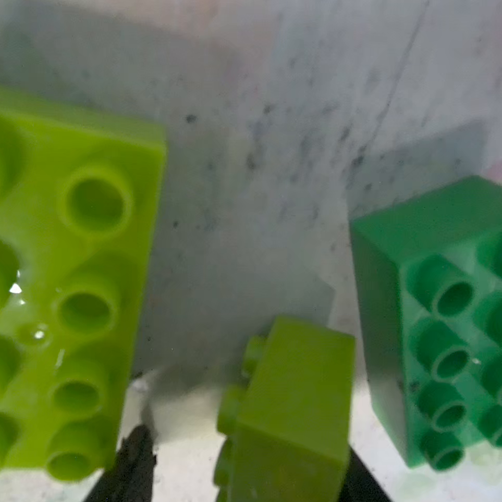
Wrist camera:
What is the two-direction offset between the gripper axis and the flat lime-green studded plastic brick at [29, 277]? (in cm)
3.0 cm left, 5.9 cm up
Quick one: depth of the flat lime-green studded plastic brick at [29, 277]? (in cm)
5.3 cm
